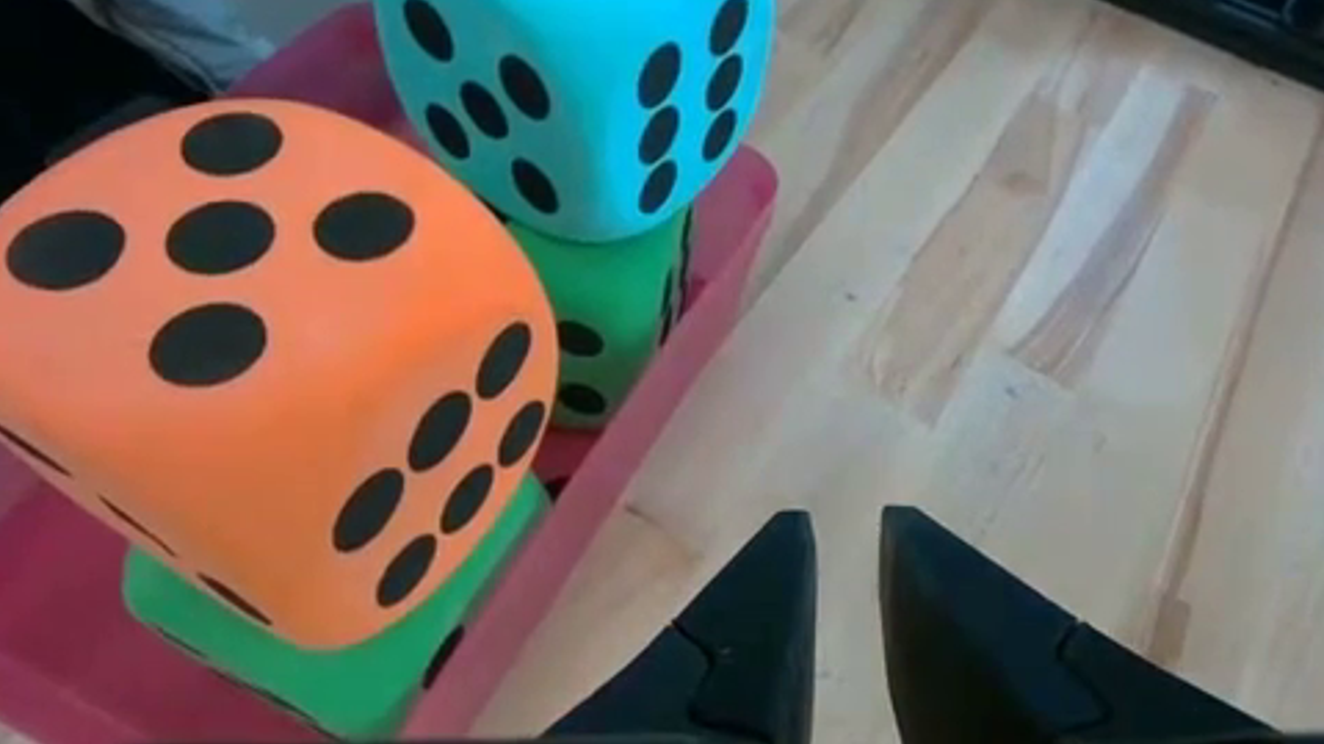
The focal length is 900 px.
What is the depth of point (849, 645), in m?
0.294
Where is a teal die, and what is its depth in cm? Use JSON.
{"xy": [576, 53], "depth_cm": 20.6}
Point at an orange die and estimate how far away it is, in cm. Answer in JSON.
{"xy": [244, 372], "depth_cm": 14.0}
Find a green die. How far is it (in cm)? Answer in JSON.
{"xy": [603, 316], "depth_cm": 26.9}
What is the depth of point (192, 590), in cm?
20.8
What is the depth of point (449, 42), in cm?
22.5
